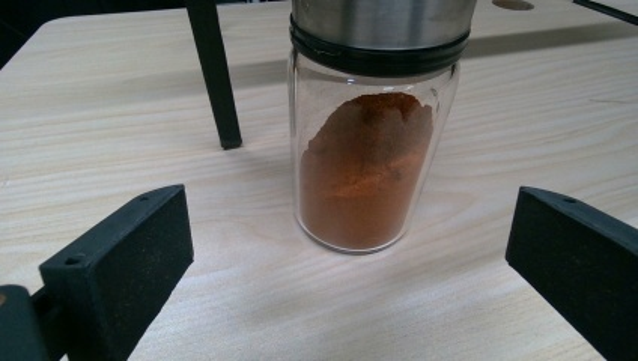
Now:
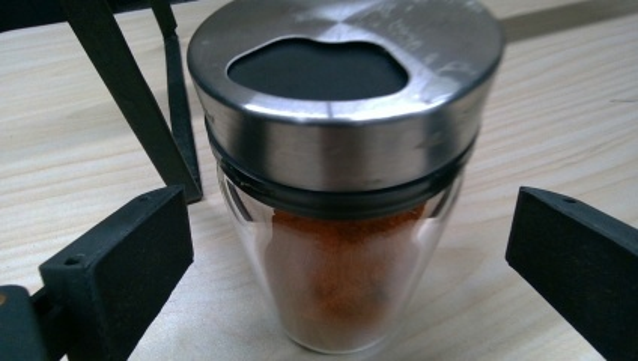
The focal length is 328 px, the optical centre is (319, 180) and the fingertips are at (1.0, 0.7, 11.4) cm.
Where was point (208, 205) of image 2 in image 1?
[246, 150]
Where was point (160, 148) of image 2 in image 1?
[221, 93]
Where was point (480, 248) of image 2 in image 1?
[471, 194]
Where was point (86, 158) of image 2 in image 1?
[142, 112]
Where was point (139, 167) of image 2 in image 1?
[187, 121]
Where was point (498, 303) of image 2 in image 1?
[485, 231]
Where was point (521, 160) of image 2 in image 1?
[510, 136]
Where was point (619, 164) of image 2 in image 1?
[591, 144]
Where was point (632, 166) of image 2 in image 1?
[602, 146]
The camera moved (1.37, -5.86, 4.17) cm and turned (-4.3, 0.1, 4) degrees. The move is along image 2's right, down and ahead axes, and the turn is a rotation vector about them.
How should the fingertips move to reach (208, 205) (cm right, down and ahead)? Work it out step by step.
Same point in image 1: (246, 150)
Lens distortion: small
Corrected for the turn = (246, 150) rotated by (4.3, -0.1, -4) degrees = (242, 130)
Shift in y = 130 - 205 = -75 px
Pixels from centre = 130 - 180 = -50 px
Depth = (focal length * move down - pixels from centre * move ahead) / shift = (328 * (-5.86) - (-50) * 4.17) / (-75) = (-1922.08 - (-208.5)) / (-75) = -1713.58 / (-75) = 22.8 cm
Right of the camera = (x - centre x) * depth / focal length = (208 - 319) * 22.8 / 328 = -7.7 cm
Down from the camera = (y - centre y) * depth / focal length = (205 - 180) * 22.8 / 328 = 1.7 cm
From the fingertips = (right, down, depth) - fingertips = (-7.7, 1.7, 22.8) - (1.0, 0.7, 11.4) = (-8.7, 1.0, 11.4) cm
Between the fingers? no
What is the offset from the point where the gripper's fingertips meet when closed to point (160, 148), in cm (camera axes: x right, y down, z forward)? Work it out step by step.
Same point in image 1: (221, 93)
Lens distortion: small
Corrected for the turn = (221, 93) rotated by (4.3, -0.1, -4) degrees = (211, 73)
Shift in y = 73 - 148 = -75 px
Pixels from centre = 73 - 180 = -107 px
Depth = (focal length * move down - pixels from centre * move ahead) / shift = (328 * (-5.86) - (-107) * 4.17) / (-75) = (-1922.08 - (-446.19)) / (-75) = -1475.89 / (-75) = 19.7 cm
Right of the camera = (x - centre x) * depth / focal length = (160 - 319) * 19.7 / 328 = -9.5 cm
Down from the camera = (y - centre y) * depth / focal length = (148 - 180) * 19.7 / 328 = -1.9 cm
From the fingertips = (right, down, depth) - fingertips = (-9.5, -1.9, 19.7) - (1.0, 0.7, 11.4) = (-10.5, -2.6, 8.3) cm
Between the fingers? no
